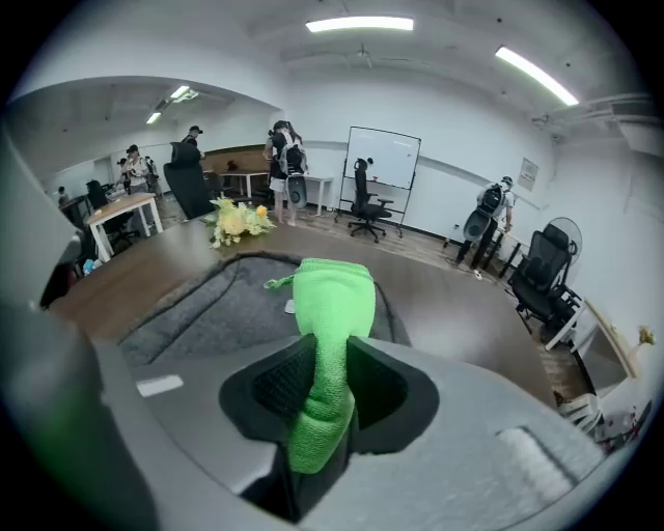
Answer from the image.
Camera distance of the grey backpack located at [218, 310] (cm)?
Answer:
The camera is 18.3 cm from the grey backpack located at [218, 310].
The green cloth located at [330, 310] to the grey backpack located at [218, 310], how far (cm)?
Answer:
It's about 17.9 cm.
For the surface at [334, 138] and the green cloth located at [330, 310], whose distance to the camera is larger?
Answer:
The surface at [334, 138], it's more distant.
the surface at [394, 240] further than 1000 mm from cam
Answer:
yes
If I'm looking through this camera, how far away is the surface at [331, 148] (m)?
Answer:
2.732 m, roughly.
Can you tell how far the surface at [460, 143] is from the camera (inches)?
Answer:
72.1 in, roughly.
